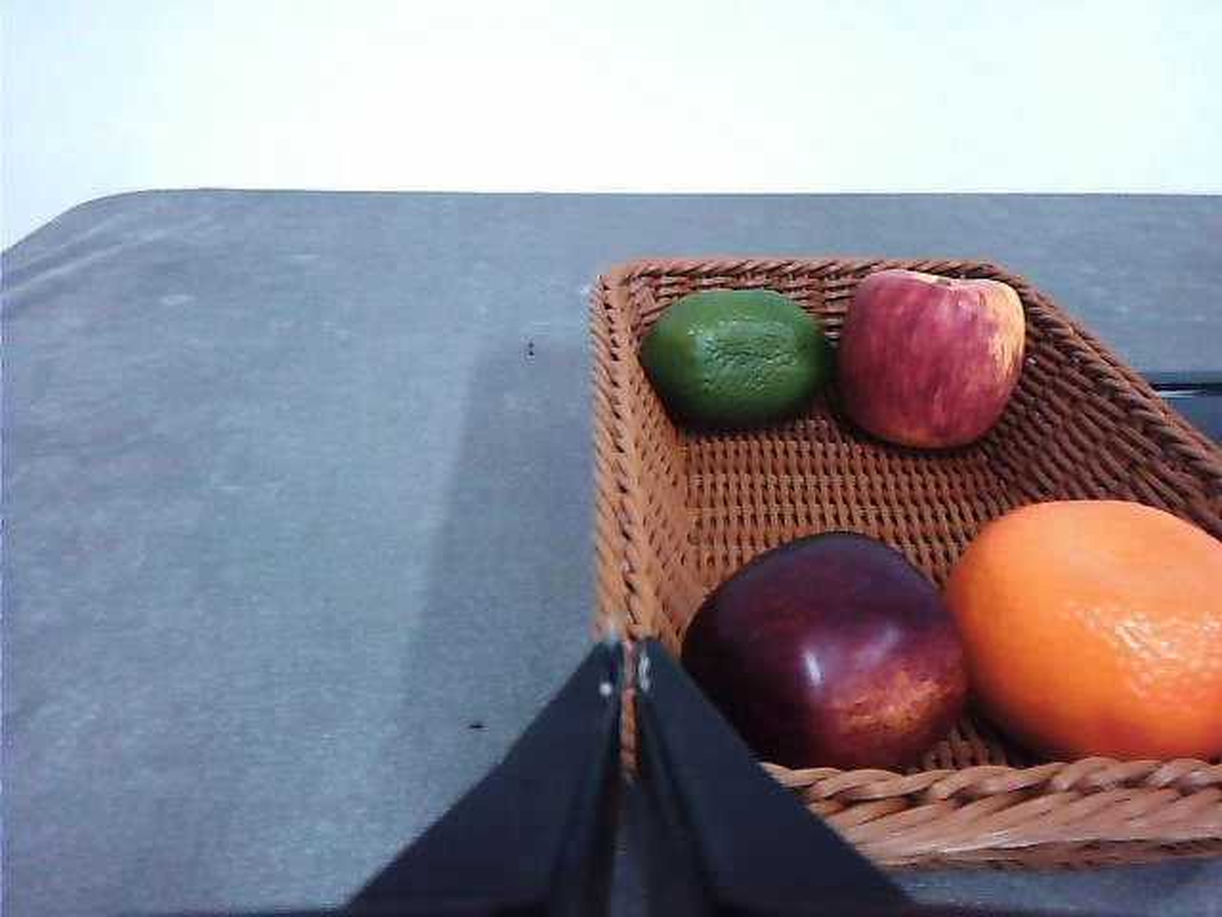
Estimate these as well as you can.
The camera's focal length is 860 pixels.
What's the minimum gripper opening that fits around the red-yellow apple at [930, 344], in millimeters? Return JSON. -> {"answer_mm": 69}
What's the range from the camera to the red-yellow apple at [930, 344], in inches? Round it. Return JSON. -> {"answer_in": 13}
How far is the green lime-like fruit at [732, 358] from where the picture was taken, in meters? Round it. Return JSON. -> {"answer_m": 0.35}
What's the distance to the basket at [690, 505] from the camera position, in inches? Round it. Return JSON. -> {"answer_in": 13}
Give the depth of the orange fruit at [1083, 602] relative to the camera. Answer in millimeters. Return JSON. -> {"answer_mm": 211}
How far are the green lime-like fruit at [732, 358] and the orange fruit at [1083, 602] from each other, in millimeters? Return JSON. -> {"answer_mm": 172}
